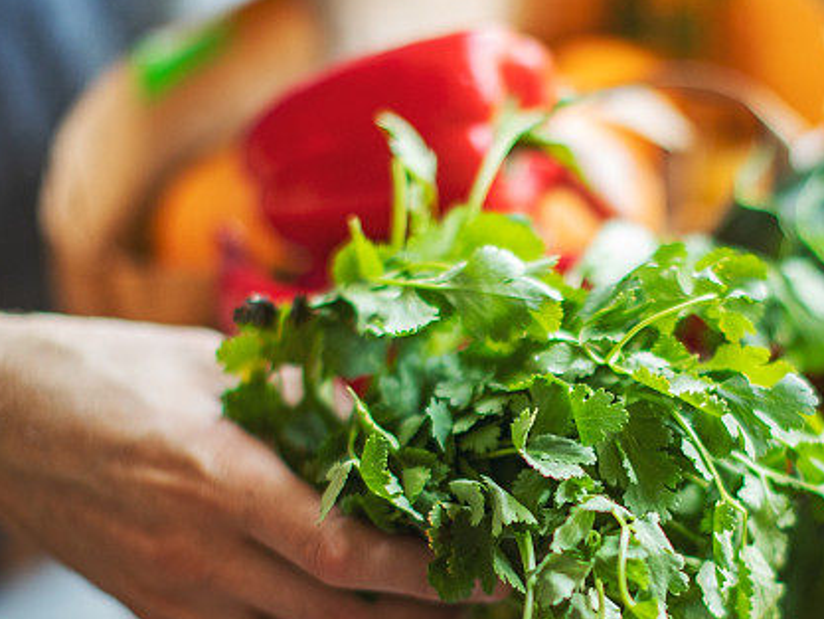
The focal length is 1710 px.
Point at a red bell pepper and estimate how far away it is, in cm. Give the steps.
Position in the image: (350, 147)
Edge pixels: (263, 194), (544, 52)
Span in pixels = √((544 - 263)² + (194 - 52)²) = 315 px
Real span ≈ 11.9 cm
Depth = focal length · real span / span in pixels = 1710 · 11.9 / 315 = 64.6 cm
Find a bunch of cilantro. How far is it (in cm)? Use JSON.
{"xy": [564, 471], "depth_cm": 45.9}
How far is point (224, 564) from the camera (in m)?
0.533
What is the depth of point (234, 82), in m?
0.800
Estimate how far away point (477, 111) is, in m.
0.633
